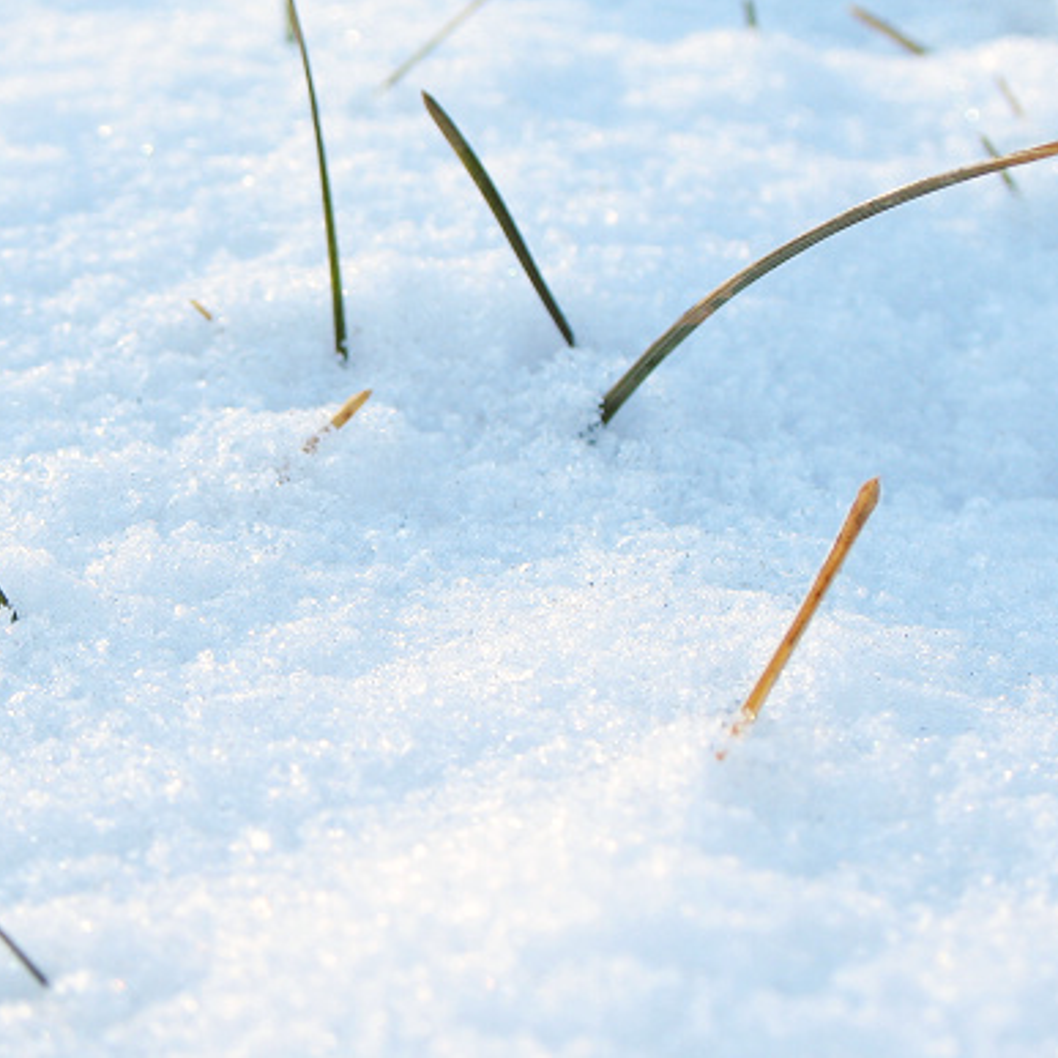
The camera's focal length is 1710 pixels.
> Looking at this photo, what's the depth of the dry brown grass blade at (810, 602)?
18.5 cm
